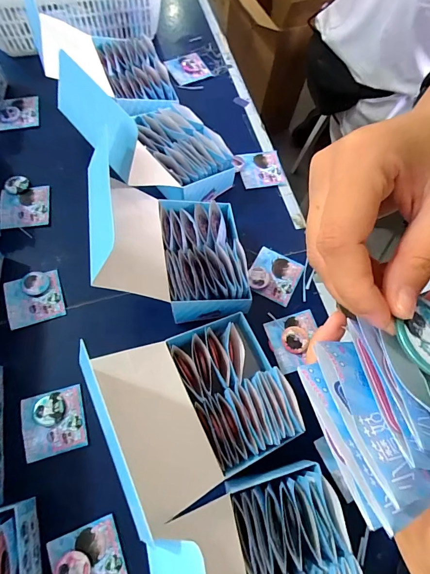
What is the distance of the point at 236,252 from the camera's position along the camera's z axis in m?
0.429

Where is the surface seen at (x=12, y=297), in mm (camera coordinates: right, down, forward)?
(-264, 14, 452)

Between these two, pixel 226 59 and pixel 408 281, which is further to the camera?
pixel 226 59

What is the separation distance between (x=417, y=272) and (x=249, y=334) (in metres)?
0.281

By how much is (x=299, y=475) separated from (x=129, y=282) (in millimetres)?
259

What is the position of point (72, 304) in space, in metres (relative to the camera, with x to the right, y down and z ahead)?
(-0.190, 0.023, 0.459)

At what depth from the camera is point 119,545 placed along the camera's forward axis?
35.8 cm

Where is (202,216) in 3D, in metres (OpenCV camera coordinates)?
(-0.017, -0.095, 0.467)

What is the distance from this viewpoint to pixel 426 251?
0.447ft

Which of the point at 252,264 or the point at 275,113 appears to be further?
the point at 275,113

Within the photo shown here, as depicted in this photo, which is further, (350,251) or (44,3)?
(44,3)

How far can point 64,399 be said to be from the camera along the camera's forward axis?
1.328 ft

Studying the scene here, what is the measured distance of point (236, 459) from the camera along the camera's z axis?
339mm

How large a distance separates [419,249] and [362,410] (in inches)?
2.73

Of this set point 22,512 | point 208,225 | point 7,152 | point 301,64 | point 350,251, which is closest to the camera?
point 350,251

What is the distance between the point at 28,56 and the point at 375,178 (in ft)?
2.512

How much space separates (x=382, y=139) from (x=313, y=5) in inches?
51.46

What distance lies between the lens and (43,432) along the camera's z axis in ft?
1.280

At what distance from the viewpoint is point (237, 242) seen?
42.6 cm

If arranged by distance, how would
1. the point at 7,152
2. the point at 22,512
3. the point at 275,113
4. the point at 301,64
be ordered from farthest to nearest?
the point at 275,113, the point at 301,64, the point at 7,152, the point at 22,512

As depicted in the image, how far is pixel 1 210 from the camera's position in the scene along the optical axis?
50.2 cm

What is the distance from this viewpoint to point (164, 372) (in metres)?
0.349

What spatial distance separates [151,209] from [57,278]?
0.531 ft
